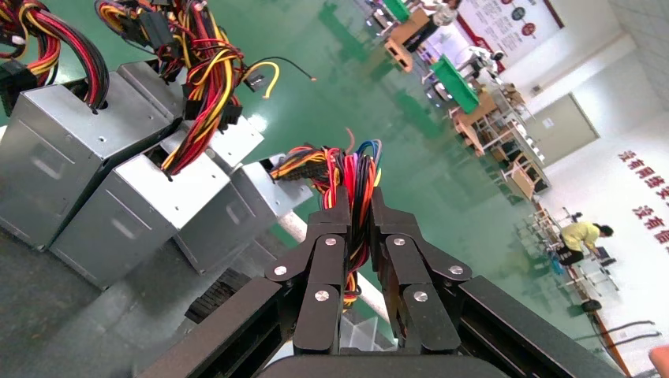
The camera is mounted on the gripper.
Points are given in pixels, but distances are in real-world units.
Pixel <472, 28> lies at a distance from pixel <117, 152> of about 6.169 m.
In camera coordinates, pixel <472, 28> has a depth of 5.370 m.
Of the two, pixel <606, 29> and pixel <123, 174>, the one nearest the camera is pixel <123, 174>.
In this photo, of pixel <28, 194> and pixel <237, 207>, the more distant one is pixel <237, 207>.
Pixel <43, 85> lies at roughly 0.244 m from the camera.
